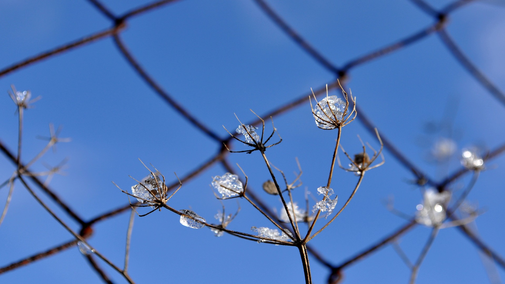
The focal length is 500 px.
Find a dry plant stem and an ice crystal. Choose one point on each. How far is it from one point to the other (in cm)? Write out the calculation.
Dry plant stem: at (229, 231), depth ~ 13.0 cm
Ice crystal: at (271, 233), depth ~ 15.9 cm
Gap across the image ~ 1.3 cm
Depth gap = 15.9 - 13.0 = 2.9 cm
Distance = sqrt(gap across the image**2 + depth gap**2) = sqrt(1.3**2 + 2.9**2) = 3.2 cm
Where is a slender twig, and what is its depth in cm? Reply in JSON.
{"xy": [129, 239], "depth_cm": 16.1}
